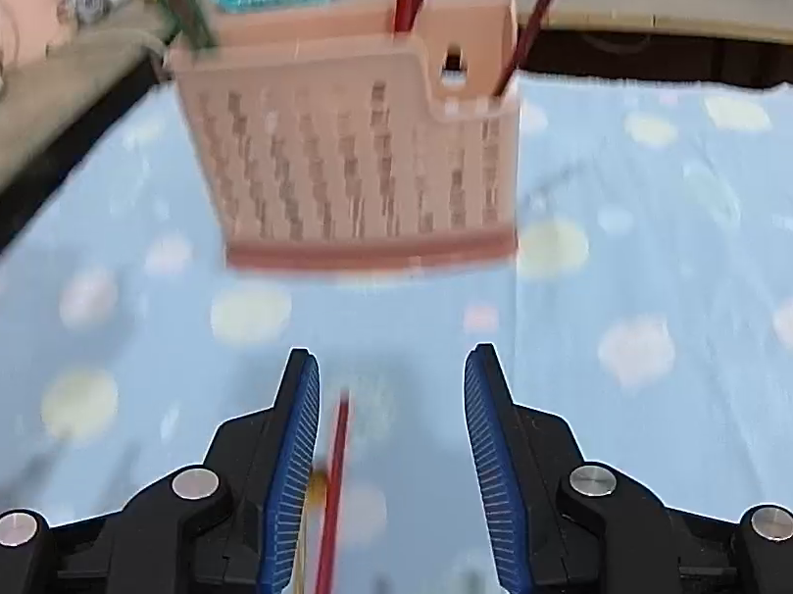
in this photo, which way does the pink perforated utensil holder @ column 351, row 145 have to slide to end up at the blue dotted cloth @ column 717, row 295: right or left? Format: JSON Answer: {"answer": "right"}
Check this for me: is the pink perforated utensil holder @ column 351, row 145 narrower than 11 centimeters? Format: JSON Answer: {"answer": false}
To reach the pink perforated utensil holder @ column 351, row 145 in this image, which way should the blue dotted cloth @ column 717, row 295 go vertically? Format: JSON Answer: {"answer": "up"}
